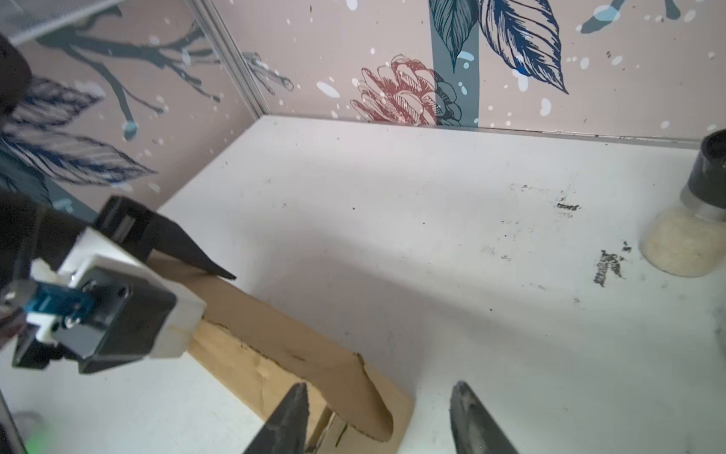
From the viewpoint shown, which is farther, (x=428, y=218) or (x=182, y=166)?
(x=182, y=166)

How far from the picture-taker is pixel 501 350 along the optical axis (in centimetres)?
29.3

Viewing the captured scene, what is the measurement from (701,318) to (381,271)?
332mm

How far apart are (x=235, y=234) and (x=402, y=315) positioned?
35.4 centimetres

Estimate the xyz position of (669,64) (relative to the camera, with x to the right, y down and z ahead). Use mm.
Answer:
(412, -205, 365)

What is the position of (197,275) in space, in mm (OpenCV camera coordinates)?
(-126, 35, 228)

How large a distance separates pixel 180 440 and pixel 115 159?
1.926ft

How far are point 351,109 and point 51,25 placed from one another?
0.53 meters

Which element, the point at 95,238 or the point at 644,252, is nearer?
the point at 95,238

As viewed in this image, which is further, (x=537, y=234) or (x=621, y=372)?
(x=537, y=234)

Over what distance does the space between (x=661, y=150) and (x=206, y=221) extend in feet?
2.52

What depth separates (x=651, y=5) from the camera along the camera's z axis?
0.34 meters

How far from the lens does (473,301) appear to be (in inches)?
13.12

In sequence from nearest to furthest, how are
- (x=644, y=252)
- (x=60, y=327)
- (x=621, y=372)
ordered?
1. (x=60, y=327)
2. (x=621, y=372)
3. (x=644, y=252)

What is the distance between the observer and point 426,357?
31.1cm

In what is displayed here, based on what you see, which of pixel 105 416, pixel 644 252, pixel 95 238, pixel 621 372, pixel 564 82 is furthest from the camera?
pixel 564 82

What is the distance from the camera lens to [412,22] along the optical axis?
51.1 cm

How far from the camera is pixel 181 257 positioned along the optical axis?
0.727 feet

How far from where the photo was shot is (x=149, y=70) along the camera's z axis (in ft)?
2.21

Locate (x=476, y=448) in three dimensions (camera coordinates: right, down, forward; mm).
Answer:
(28, 51, 68)

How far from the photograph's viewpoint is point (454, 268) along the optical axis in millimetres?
368

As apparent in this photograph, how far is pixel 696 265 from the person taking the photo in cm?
26.3

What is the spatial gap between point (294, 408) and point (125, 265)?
126mm
